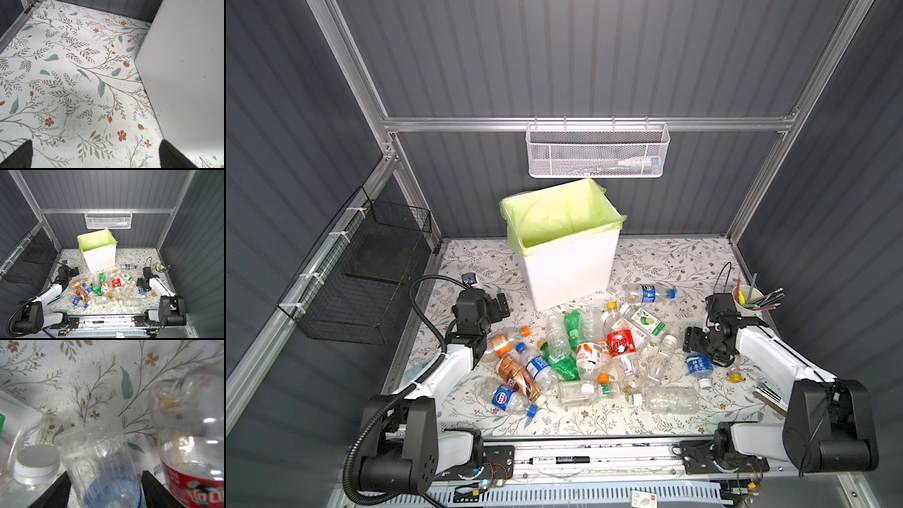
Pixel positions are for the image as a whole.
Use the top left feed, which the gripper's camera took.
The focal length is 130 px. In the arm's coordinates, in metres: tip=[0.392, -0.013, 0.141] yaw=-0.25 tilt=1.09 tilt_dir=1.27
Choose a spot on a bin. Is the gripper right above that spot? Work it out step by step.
Bin: pixel (208, 59)
Where the gripper would land: (86, 161)
Offset right in the picture ≈ 0.121 m
Offset up in the picture ≈ 0.077 m
Picture right, in the arm's axes = (cos(yaw), sin(yaw)) = (cos(-0.25), sin(-0.25)) = (0.969, -0.247)
Picture up, in the arm's axes = (-sin(yaw), cos(yaw)) = (0.247, 0.969)
Move = offset right × picture right + offset up × picture up = 0.121 × (0.969, -0.247) + 0.077 × (0.247, 0.969) = (0.136, 0.045) m
New position = tip + move = (0.392, -0.013) + (0.136, 0.045) = (0.528, 0.032) m
Distance to move = √(0.136² + 0.045²) = 0.143 m
Lined up (within 0.02 m)? 0.143 ≥ 0.02, so no
